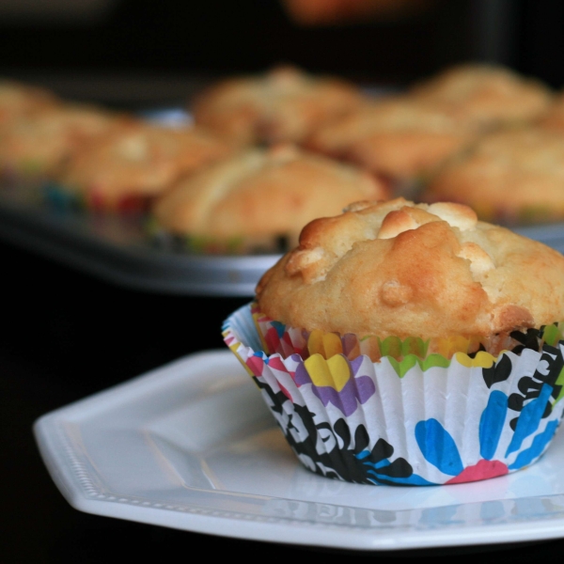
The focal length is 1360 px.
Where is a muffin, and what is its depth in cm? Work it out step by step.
Position in the image: (258, 199)
Opposite edges: (155, 220), (383, 184)
Span in pixels = √((383 − 155)² + (220 − 184)²) = 231 px
Real span ≈ 7.3 cm
Distance from the camera = focal length × real span ÷ span in pixels = 1360 × 7.3 ÷ 231 = 43.0 cm
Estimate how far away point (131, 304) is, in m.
0.417
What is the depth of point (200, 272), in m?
0.386
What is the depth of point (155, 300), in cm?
41.8
